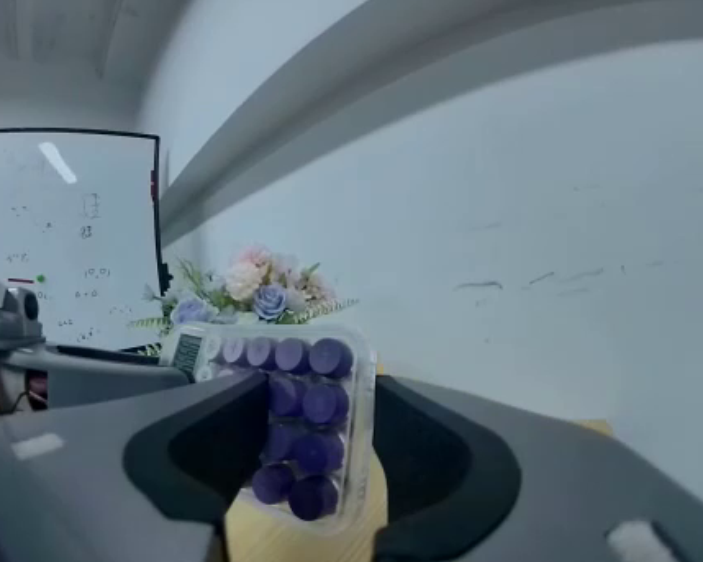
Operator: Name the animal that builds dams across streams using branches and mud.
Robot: The beaver builds dams across streams using branches and mud.
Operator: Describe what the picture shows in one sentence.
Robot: A dark two-fingered gripper is around a clear-edged, calculator-like object with round purple buttons, with pastel flowers, a pale wall and a whiteboard behind it.
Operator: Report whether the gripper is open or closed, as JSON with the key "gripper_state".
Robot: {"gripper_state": "open"}
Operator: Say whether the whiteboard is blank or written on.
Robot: Written on
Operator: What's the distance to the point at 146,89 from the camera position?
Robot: 48.3 in
